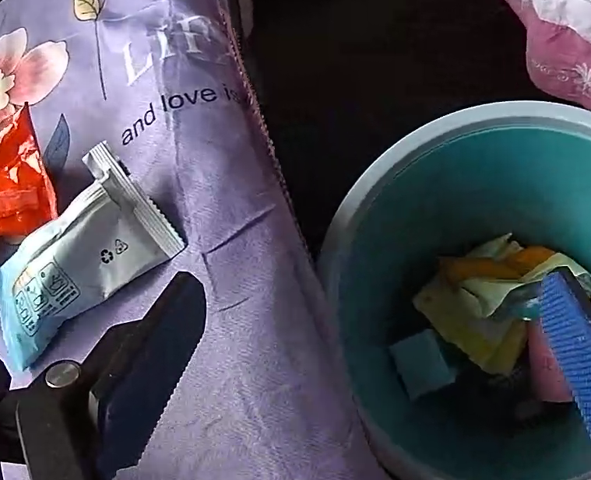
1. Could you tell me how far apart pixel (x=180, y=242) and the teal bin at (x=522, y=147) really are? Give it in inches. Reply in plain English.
Roughly 8.5 inches.
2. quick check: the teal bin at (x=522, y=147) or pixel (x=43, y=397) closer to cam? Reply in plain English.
That would be pixel (x=43, y=397).
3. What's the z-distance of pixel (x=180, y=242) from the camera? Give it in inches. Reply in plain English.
It's roughly 9.2 inches from the lens.
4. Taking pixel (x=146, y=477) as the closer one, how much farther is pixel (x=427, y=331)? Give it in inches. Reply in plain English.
Something like 6.3 inches.
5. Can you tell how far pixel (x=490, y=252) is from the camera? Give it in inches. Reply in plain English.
16.0 inches, roughly.
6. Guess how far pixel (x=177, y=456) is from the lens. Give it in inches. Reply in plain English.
It's roughly 7.9 inches from the lens.
